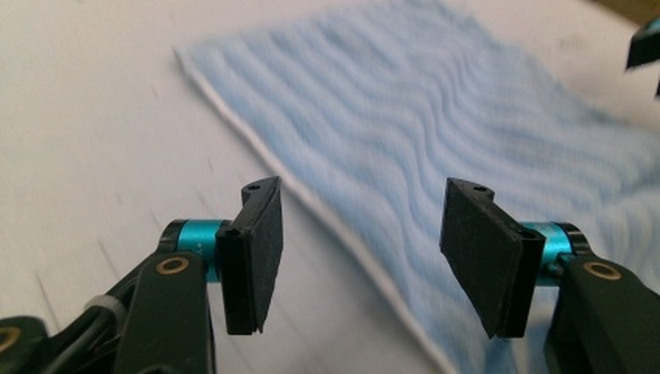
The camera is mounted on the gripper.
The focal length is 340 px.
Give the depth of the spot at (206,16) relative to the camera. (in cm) 22.6cm
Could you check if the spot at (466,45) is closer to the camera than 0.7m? Yes
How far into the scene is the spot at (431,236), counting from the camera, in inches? 6.3in
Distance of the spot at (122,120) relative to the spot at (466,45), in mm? 264mm
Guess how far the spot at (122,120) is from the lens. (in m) 0.160m
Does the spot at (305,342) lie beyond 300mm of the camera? No
